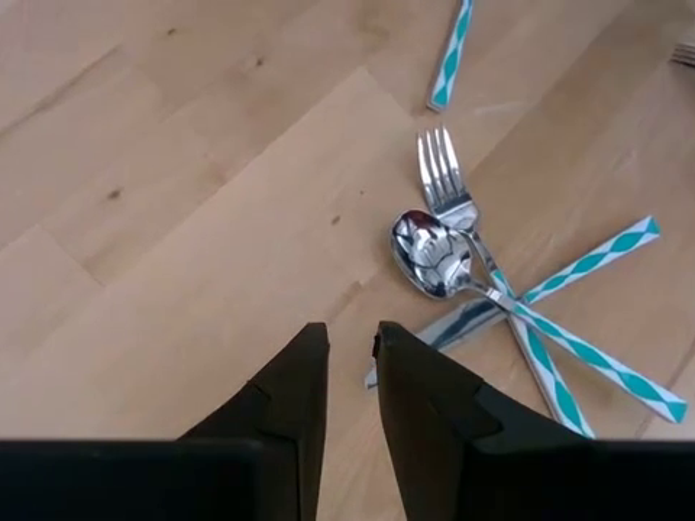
Operator: Sorting detections by x ascending, would the patterned handle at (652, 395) come before or after an object sitting exactly at the image centre?
Robot: After.
Operator: Is the patterned handle lost if only the left half of the frame is kept?
Robot: Yes.
